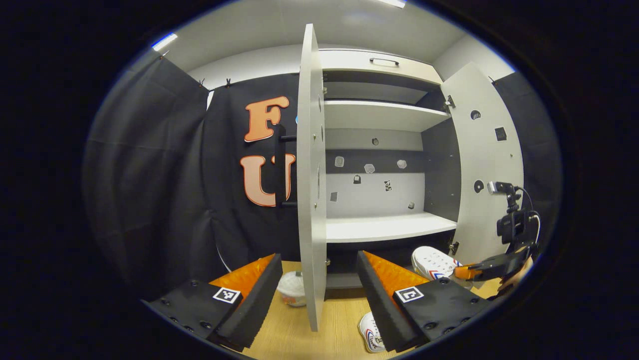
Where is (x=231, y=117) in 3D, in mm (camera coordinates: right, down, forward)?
(-569, -463, 855)

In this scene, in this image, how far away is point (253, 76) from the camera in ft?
3.244

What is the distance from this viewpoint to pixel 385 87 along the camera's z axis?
548 millimetres

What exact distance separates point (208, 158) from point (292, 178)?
0.588m

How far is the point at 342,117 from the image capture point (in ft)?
1.865

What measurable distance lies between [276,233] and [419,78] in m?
1.142

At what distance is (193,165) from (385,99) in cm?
119.4

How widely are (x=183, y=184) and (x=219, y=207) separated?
293 mm

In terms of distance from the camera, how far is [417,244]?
602 millimetres

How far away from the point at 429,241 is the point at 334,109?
763mm

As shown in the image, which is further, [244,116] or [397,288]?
[244,116]

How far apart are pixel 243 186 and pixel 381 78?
3.062ft

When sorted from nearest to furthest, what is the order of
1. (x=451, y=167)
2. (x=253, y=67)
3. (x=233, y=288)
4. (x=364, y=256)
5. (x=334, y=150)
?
(x=233, y=288), (x=364, y=256), (x=451, y=167), (x=334, y=150), (x=253, y=67)

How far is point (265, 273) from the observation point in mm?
108

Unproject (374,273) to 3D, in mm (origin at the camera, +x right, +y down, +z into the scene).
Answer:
(46, 87, 105)

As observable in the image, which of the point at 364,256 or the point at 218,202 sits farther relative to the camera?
the point at 218,202

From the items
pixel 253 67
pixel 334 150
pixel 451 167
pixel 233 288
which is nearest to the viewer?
pixel 233 288

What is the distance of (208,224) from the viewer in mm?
784

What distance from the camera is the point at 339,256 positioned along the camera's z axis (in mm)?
601

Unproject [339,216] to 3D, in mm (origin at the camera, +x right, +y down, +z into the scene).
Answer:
(87, 178, 673)

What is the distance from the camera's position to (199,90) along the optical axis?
31.57 inches

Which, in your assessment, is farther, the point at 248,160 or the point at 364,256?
the point at 248,160

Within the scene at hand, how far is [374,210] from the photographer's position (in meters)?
0.697
